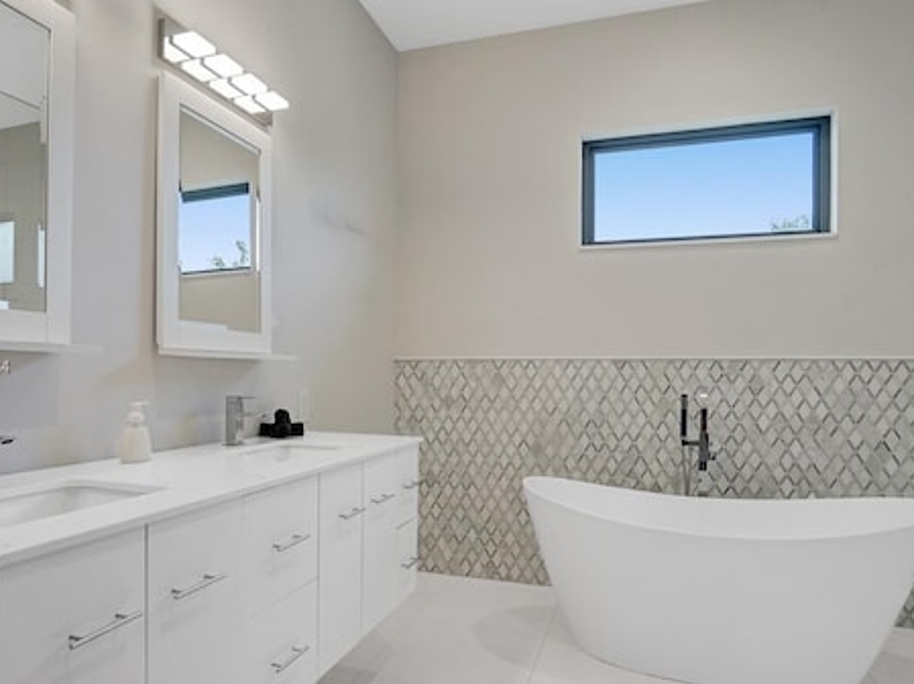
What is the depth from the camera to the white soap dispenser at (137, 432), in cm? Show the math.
Edges: (135, 401), (135, 463)
Actual size across the line of sight ≈ 17.3 cm
Apparent size = 463 - 401 = 62 px
Focal length ≈ 650 px
Distance from the camera = focal length * actual size / apparent size = 650 * 17.3 / 62 = 181.4 cm
